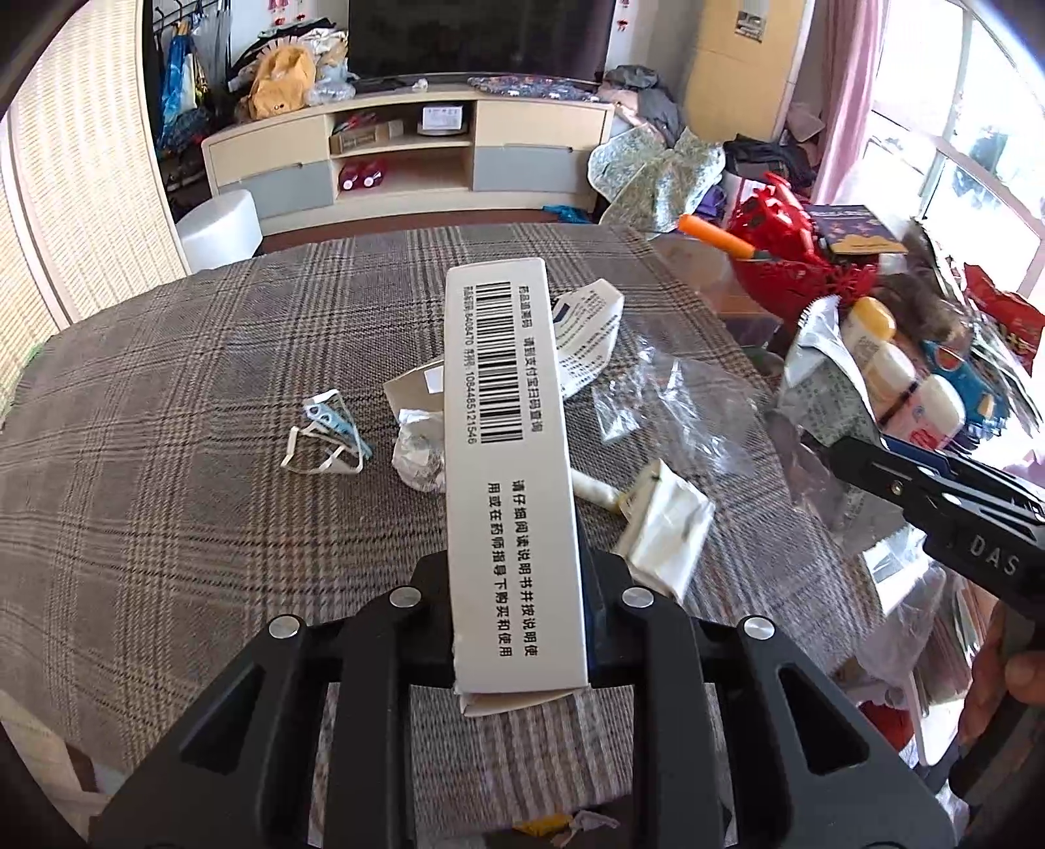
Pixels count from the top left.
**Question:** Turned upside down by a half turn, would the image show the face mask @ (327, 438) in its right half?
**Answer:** Yes.

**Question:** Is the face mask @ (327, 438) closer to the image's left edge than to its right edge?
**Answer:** Yes.

